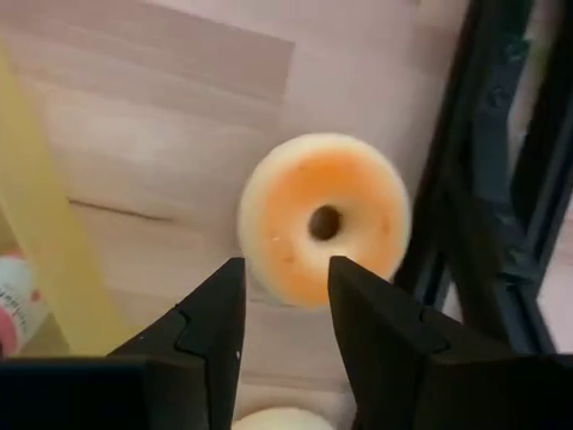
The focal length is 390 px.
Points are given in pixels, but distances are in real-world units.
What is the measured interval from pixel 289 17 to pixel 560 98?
0.150 meters

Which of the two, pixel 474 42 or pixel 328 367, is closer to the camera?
pixel 474 42

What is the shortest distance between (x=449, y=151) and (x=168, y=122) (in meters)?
0.135

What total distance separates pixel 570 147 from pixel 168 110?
205 mm

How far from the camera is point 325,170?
171 millimetres

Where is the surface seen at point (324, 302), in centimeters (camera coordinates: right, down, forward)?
(1.7, 4.0, 18.0)

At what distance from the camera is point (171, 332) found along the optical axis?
64 mm

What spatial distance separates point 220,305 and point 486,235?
129 mm

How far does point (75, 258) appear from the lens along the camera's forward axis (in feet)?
0.566

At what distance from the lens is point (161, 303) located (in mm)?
193

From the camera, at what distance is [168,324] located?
0.067 meters

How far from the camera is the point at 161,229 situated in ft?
0.609

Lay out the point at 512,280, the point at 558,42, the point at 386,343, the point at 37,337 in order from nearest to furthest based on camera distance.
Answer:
the point at 386,343 → the point at 512,280 → the point at 37,337 → the point at 558,42

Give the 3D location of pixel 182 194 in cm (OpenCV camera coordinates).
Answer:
(-5.1, -1.0, 18.4)

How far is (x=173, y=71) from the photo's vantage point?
17.3 cm

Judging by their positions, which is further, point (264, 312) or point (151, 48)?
point (264, 312)

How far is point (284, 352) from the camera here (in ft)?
0.701

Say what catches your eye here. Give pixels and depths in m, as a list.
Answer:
- doughnut [324,217]: 0.192 m
- black frame rail [499,179]: 0.174 m
